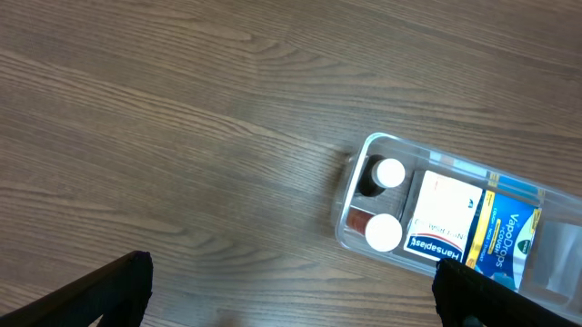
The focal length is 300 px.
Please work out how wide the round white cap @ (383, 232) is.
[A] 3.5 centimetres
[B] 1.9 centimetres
A
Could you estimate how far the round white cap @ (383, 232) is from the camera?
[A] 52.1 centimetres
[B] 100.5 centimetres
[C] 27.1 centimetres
C
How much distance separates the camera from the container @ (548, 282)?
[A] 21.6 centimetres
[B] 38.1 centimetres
B
